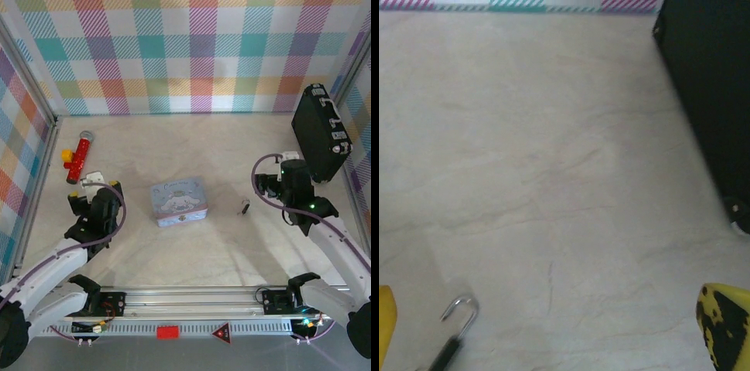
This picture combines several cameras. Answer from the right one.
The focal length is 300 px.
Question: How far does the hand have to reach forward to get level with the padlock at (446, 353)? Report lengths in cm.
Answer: 8.6

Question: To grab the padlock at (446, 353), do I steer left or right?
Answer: left

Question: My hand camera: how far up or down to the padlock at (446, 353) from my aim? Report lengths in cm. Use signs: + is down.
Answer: 15.0

